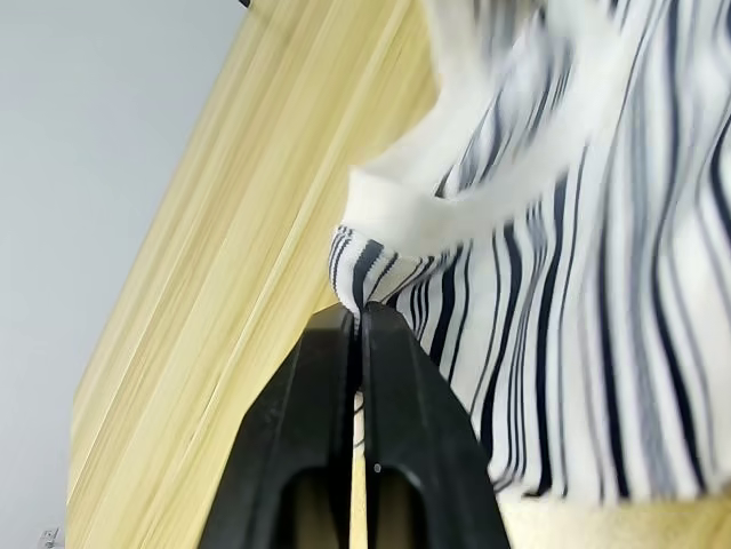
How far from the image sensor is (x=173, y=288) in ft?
1.446

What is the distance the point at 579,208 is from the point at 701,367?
2.49 inches

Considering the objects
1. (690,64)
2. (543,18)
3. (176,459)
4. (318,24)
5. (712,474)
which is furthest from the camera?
(318,24)

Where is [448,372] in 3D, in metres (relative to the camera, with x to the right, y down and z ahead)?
(0.031, 0.030, 0.129)

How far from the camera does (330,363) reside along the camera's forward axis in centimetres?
6.5

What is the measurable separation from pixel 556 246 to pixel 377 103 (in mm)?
190

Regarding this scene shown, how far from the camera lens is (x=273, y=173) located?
0.348 m

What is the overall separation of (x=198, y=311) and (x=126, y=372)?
20.1cm

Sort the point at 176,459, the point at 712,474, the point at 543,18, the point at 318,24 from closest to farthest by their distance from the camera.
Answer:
the point at 712,474 → the point at 543,18 → the point at 176,459 → the point at 318,24

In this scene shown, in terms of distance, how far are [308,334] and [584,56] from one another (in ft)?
0.535

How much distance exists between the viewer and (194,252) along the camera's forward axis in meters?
0.429

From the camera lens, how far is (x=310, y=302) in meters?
0.240

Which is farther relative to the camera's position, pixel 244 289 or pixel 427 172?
pixel 244 289

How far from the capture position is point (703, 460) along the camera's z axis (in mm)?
89

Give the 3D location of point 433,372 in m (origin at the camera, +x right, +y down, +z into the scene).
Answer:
(0.013, 0.015, 0.065)

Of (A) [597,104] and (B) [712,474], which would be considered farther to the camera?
(A) [597,104]

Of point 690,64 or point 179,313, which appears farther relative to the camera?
point 179,313

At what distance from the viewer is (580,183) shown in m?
0.130

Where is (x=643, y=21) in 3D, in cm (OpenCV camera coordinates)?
(10.5, -10.3, 12.9)

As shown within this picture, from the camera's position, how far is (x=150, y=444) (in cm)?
33.5

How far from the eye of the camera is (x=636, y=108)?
123mm

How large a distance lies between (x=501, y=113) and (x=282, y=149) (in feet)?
0.813

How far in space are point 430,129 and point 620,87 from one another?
0.085m
